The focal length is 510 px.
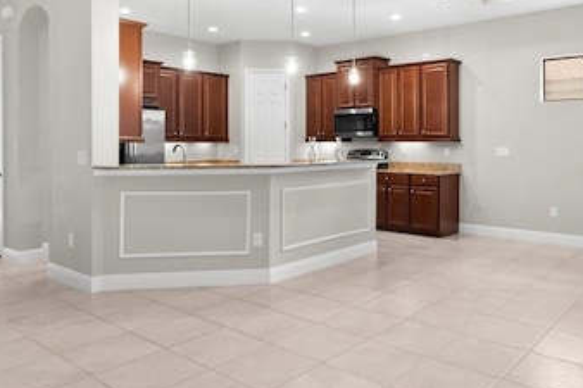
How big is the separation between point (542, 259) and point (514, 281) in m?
1.07

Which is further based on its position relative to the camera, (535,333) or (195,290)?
(195,290)

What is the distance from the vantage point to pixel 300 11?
6.55 meters

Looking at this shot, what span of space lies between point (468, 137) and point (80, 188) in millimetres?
4874

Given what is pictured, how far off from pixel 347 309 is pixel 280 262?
1061 mm

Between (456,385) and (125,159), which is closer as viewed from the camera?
(456,385)

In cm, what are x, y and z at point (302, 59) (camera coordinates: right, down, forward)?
(22, -236, 872)

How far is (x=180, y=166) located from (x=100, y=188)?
2.20 ft

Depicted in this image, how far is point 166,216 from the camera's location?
4.76m

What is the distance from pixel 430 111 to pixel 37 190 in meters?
4.95

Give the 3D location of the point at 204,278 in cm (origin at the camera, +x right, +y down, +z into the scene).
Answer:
(-74, 73, 480)

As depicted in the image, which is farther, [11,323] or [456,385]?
[11,323]

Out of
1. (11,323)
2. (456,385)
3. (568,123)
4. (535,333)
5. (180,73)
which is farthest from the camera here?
(180,73)

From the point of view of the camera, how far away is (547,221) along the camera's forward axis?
6176 millimetres

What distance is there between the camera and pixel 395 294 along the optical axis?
4343mm

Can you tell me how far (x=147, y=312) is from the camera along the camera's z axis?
413 cm

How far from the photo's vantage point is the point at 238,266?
4.83 meters

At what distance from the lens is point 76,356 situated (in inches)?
133

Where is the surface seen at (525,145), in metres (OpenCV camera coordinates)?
(3.09, -0.63, 6.29)

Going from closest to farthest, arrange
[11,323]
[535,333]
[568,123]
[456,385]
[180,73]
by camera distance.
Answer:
[456,385], [535,333], [11,323], [568,123], [180,73]

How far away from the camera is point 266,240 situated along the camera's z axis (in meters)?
4.78

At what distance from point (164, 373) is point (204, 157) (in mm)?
6179

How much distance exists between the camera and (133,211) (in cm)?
475
